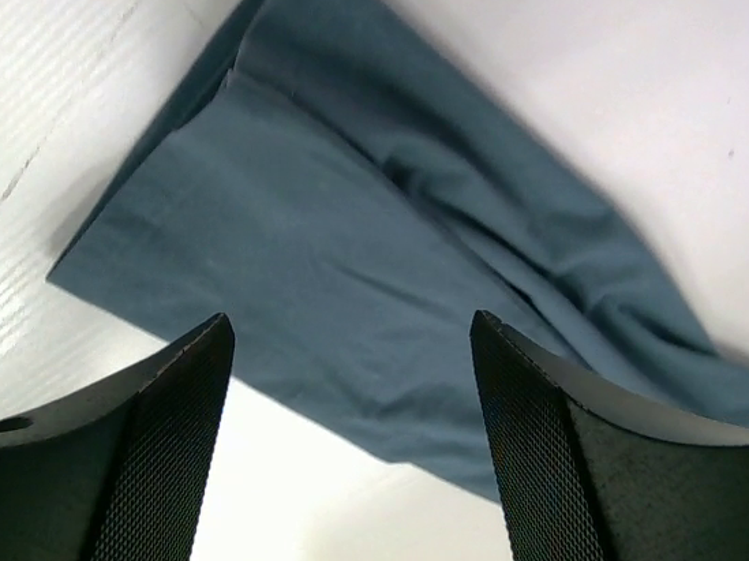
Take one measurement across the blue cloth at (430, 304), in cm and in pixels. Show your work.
True size ≈ 17.6 cm
Edge pixels: (323, 424), (558, 164)
Size in pixels = sqrt((558 - 323)^2 + (424 - 164)^2) = 350 px
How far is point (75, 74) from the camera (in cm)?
19.4
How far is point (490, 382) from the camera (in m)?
0.126
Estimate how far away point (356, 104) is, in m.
0.198
